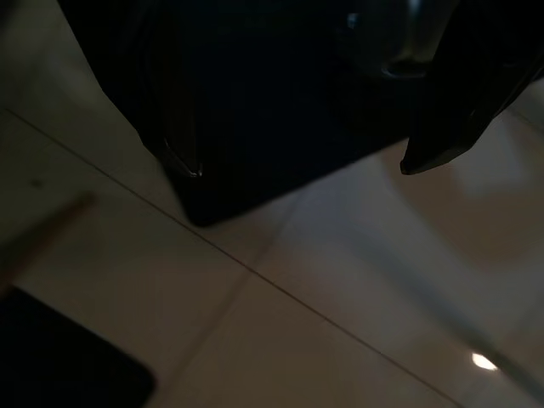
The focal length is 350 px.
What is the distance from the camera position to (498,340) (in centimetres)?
87.0

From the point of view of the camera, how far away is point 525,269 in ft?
2.845

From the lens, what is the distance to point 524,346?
876mm

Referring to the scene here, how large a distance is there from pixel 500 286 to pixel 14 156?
3.987ft

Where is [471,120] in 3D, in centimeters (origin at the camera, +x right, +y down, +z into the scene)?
(4.6, -1.8, 7.9)

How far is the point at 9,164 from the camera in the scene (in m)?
0.788

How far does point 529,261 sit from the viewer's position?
2.844 feet

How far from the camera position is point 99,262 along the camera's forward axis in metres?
0.770

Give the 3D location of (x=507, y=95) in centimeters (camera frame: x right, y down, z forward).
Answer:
(5.0, -2.2, 7.2)

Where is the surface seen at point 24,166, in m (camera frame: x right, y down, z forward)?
(-0.570, -0.077, 0.788)

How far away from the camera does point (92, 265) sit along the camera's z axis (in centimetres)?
76.7

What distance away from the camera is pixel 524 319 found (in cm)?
87.3

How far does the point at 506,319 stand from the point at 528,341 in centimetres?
8.3

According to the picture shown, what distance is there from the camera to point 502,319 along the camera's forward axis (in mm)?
869
